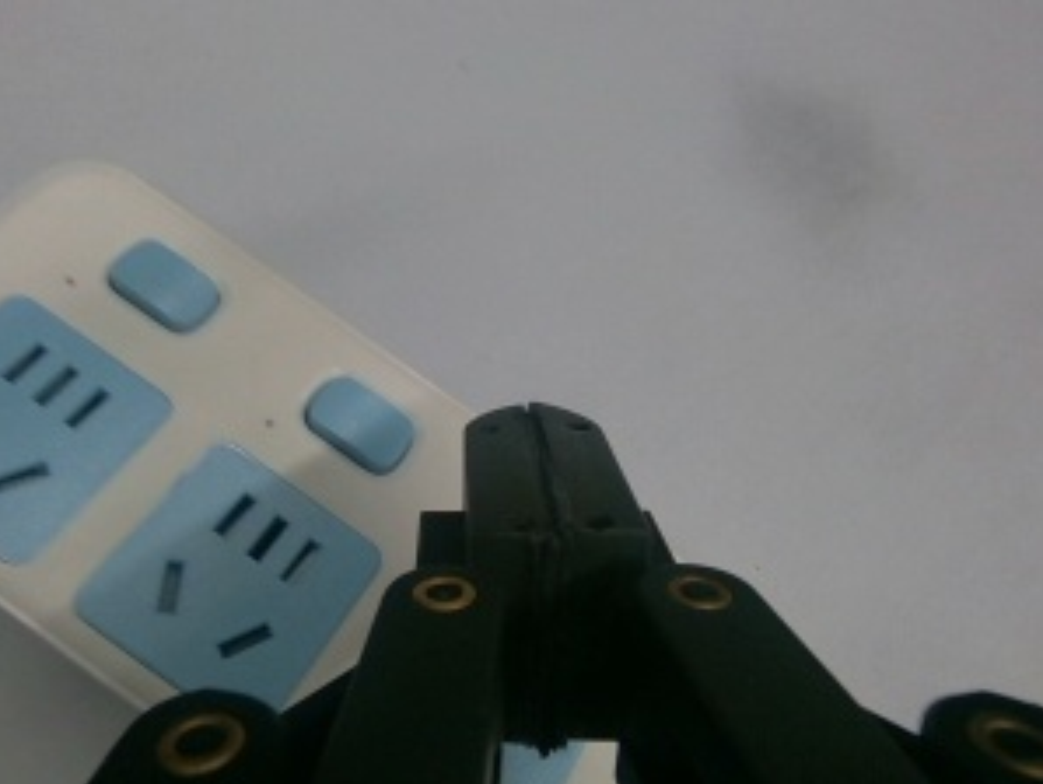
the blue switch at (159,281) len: 1.8 cm
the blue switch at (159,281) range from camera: 13.1 cm
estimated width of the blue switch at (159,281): 1.2 cm
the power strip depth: 12.1 cm
